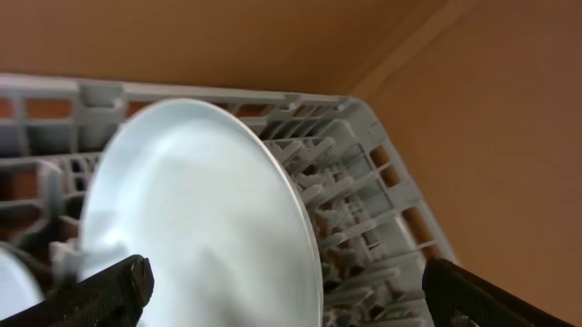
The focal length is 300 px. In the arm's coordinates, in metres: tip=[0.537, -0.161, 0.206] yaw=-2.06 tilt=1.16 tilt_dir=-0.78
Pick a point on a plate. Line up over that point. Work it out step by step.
Plate: pixel (201, 228)
Spot straight below the gripper: (180, 318)
Error right in the picture ≈ -0.007 m, after correcting for the viewing angle (in raw pixels, the point is right of the landing spot)
Error up in the picture ≈ 0.041 m
Picture right, in the arm's axes = (cos(yaw), sin(yaw)) = (cos(-2.06), sin(-2.06)) = (-0.470, -0.883)
Picture up, in the arm's axes = (-sin(yaw), cos(yaw)) = (0.883, -0.470)
Move = error right × picture right + error up × picture up = -0.007 × (-0.470, -0.883) + 0.041 × (0.883, -0.470) = (0.039, -0.013) m
New position = tip + move = (0.537, -0.161) + (0.039, -0.013) = (0.576, -0.174) m
Length of the move = √(0.039² + (-0.013)²) = 0.041 m
Lined up before the move (within 0.02 m)? 0.041 ≥ 0.02, so no
